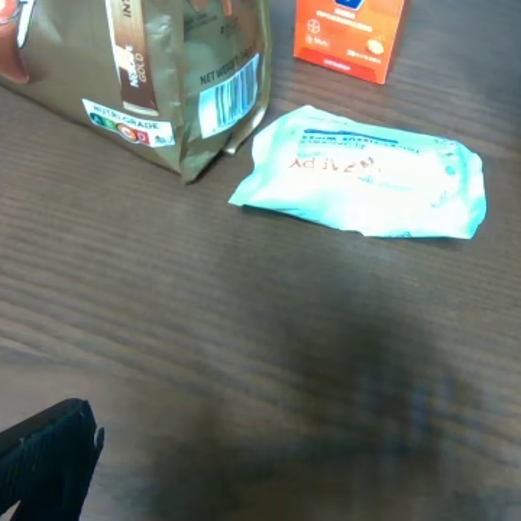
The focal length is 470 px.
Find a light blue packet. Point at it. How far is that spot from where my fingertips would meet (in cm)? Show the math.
Where the fingertips would meet: at (318, 428), depth ~ 9.5 cm
Light blue packet: at (379, 181), depth ~ 23.4 cm
Ahead = object depth - fingertip depth = 23.4 - 9.5 = 13.9 cm
Right of the fingertips ~ 2.9 cm
Down from the fingertips ~ -7.4 cm
Total distance = sqrt(ahead**2 + right**2 + down**2) = sqrt(13.9**2 + 2.9**2 + (-7.4)**2) = 16.0 cm
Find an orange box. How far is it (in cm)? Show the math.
Position in the image: (346, 29)
Edge pixels: (296, 34), (395, 42)
Size in the image = sqrt((395 - 296)**2 + (42 - 34)**2) = 99 px
True size ~ 6.7 cm
Depth = focal length * true size / size in the image = 470 * 6.7 / 99 = 31.8 cm
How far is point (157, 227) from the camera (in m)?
0.238
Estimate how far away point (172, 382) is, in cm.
19.5
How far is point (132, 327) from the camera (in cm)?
20.7
